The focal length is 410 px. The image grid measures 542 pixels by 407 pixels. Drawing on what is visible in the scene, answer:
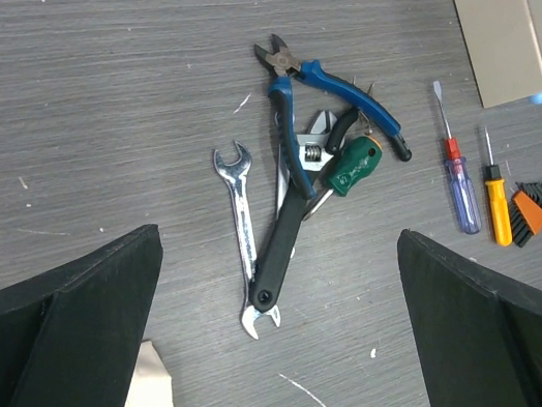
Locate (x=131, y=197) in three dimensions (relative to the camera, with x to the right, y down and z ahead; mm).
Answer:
(-114, -5, 336)

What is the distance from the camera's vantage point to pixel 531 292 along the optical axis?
0.09 meters

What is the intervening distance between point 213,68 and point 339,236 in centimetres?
19.3

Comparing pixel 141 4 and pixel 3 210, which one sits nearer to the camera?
pixel 3 210

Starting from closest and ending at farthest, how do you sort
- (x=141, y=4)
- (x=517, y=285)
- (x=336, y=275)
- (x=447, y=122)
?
(x=517, y=285)
(x=141, y=4)
(x=336, y=275)
(x=447, y=122)

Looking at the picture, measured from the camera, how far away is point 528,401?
0.07 metres

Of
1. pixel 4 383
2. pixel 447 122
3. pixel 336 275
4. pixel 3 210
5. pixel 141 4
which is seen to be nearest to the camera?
pixel 4 383

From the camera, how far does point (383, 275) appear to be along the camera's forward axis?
0.40m

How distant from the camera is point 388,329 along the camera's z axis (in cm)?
40.4

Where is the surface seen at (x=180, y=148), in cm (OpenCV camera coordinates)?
(-7.7, -4.7, 34.7)

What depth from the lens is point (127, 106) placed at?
0.34m

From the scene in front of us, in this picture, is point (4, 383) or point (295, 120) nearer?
point (4, 383)

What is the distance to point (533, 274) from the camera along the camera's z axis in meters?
0.46

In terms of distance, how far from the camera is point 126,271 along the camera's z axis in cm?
11.8

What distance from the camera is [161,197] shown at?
34.3 cm

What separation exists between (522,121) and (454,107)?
9.9 centimetres

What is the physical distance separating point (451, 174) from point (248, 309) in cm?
25.0

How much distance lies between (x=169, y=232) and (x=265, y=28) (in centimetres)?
20.4

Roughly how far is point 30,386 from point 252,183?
295 millimetres

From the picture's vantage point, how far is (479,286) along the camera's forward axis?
89 mm

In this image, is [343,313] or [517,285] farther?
[343,313]

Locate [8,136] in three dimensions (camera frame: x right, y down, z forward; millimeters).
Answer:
(-200, -51, 311)

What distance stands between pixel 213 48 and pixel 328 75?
10.6 centimetres
